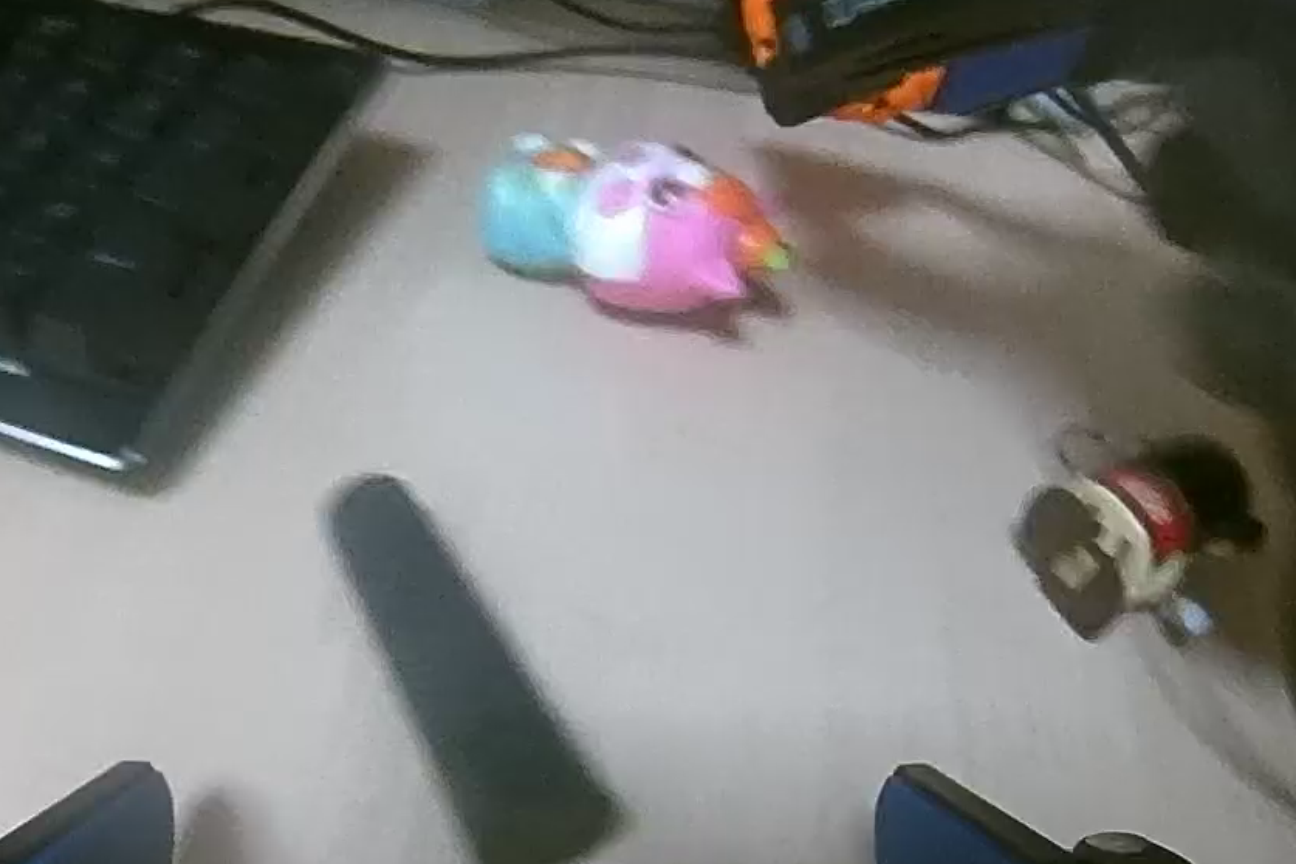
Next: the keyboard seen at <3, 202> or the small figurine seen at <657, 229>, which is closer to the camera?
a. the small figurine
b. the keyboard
b
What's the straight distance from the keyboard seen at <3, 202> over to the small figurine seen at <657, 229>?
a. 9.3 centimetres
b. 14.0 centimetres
b
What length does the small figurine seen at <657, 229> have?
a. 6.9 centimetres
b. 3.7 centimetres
a
